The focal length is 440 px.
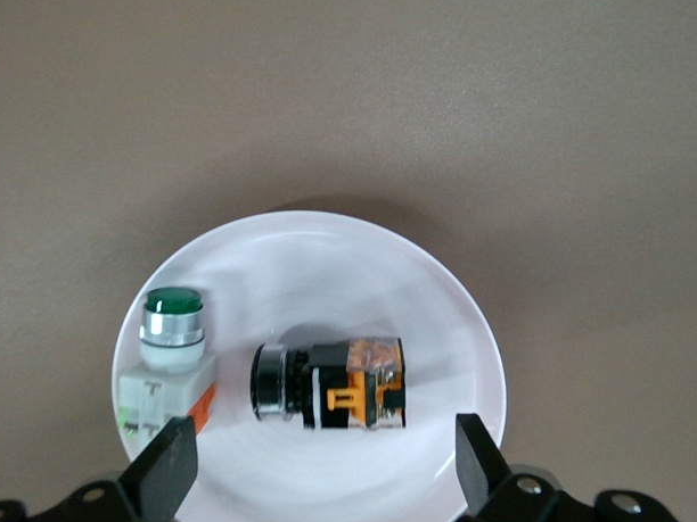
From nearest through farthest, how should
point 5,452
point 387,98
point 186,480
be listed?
point 186,480 < point 387,98 < point 5,452

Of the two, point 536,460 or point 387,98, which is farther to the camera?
point 536,460

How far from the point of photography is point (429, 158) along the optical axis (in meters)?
0.200

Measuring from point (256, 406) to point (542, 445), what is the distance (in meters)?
0.148

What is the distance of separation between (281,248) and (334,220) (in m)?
0.029

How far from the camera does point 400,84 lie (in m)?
0.195

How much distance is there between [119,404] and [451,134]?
19.2 cm

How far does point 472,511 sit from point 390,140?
0.148 meters

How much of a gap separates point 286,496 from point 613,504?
0.607 feet

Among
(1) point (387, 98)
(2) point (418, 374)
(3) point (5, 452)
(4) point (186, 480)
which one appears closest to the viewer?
(4) point (186, 480)

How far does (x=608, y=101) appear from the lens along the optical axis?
0.624 feet

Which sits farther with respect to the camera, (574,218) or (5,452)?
(5,452)

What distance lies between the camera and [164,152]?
0.208 m

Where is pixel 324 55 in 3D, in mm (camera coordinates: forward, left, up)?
(194, 11, 91)

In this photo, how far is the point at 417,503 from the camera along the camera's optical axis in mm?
230

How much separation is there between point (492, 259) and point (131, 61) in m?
0.190

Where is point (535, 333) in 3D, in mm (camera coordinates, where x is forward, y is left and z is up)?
(214, -92, -36)

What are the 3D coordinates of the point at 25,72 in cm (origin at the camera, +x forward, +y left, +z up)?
(20.4, 14.9, 8.7)

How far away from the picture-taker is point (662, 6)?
18.1cm

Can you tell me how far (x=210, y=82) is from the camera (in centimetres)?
20.0

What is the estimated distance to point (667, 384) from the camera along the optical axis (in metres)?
0.214

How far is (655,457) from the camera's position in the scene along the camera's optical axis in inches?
8.75
